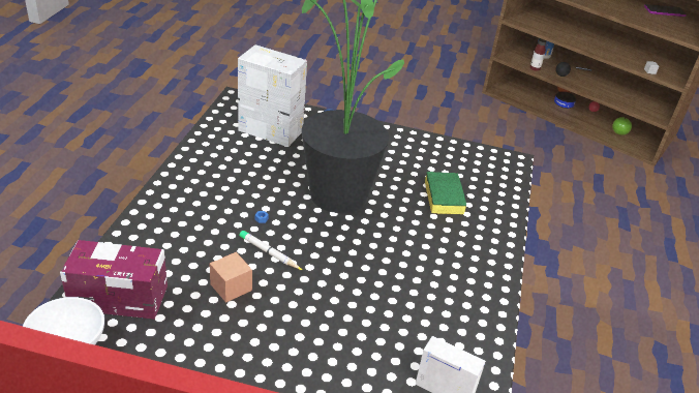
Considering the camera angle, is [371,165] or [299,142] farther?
[299,142]

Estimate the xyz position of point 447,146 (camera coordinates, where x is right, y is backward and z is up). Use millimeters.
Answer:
(199, -1452, 102)

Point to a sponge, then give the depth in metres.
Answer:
(445,192), 1.286 metres

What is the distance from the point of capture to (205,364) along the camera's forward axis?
97.7 centimetres

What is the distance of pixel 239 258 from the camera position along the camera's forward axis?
1.080 meters

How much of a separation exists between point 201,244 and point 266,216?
119mm

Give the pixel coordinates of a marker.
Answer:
[268,249]

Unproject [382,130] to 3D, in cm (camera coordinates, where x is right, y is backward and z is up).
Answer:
(5.6, -122.9, 11.2)

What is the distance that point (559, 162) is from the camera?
8.584ft

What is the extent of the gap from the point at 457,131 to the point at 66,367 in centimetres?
226.9

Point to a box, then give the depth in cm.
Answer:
[117, 277], 98.6 cm

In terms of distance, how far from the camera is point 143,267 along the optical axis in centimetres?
100.5

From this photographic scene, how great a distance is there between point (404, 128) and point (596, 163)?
1400mm

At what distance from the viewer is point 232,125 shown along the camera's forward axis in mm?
1437

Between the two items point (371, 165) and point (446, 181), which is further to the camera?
point (446, 181)

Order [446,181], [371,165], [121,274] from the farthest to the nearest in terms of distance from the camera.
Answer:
[446,181] → [371,165] → [121,274]

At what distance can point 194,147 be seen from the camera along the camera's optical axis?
4.487 feet

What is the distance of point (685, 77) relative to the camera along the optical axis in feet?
8.321

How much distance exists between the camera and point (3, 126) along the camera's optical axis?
97.20 inches

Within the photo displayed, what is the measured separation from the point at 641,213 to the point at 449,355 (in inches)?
68.27
